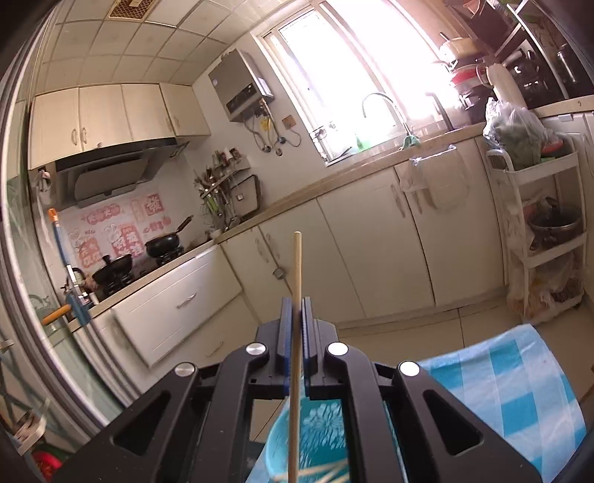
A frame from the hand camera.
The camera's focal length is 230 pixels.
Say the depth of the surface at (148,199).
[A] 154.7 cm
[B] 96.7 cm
A
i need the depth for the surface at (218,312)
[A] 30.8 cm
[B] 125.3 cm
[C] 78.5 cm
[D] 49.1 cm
B
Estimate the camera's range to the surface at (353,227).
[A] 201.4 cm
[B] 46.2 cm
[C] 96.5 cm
C
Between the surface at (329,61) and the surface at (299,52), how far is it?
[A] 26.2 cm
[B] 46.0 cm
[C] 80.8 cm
A
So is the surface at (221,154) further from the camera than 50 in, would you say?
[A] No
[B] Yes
B
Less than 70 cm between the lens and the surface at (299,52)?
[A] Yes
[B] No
B
